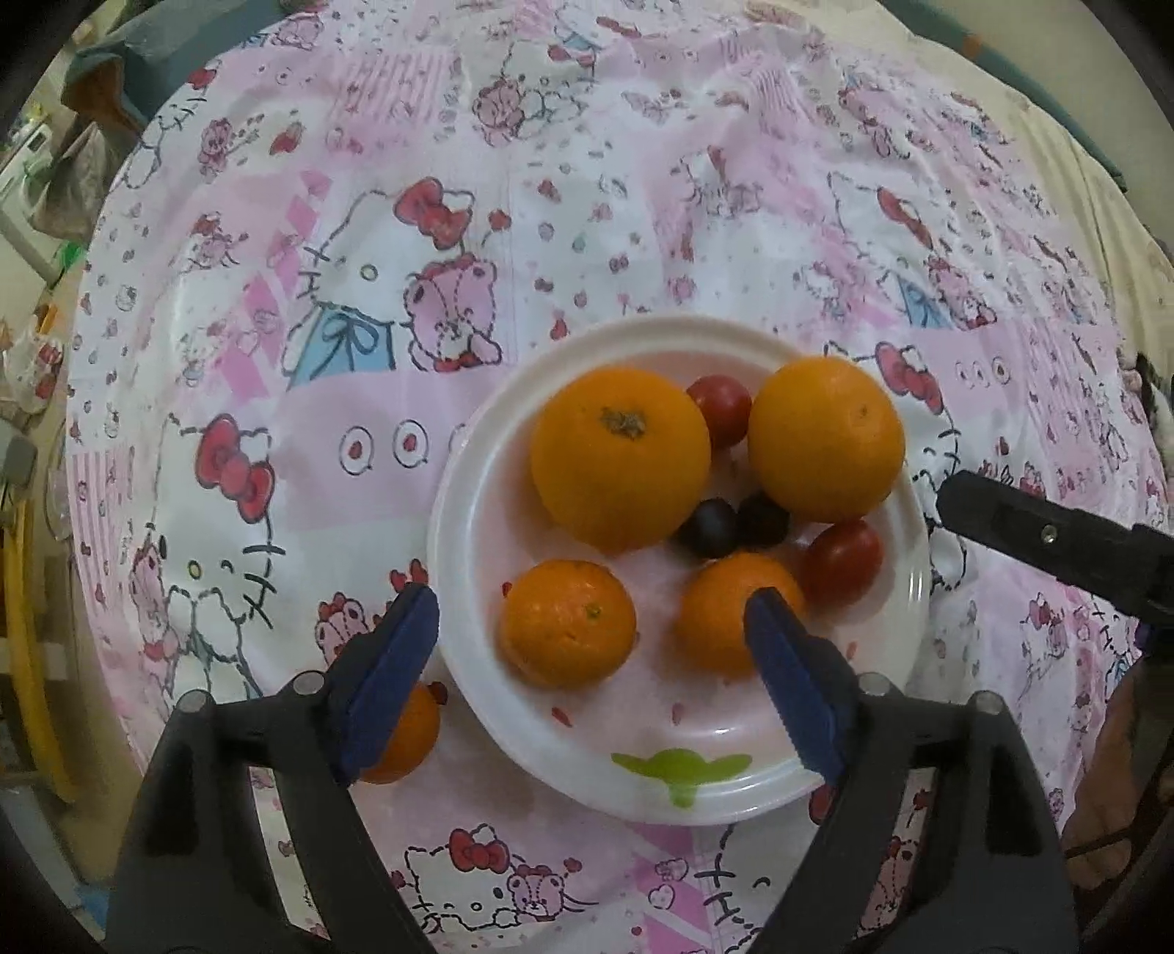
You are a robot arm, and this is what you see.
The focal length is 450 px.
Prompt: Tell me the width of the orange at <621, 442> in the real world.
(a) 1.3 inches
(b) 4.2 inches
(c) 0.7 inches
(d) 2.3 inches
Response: d

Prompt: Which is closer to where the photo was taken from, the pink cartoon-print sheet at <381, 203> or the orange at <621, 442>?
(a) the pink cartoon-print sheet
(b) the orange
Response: b

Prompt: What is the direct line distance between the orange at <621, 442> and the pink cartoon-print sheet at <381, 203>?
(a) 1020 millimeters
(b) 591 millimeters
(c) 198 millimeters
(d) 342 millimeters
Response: c

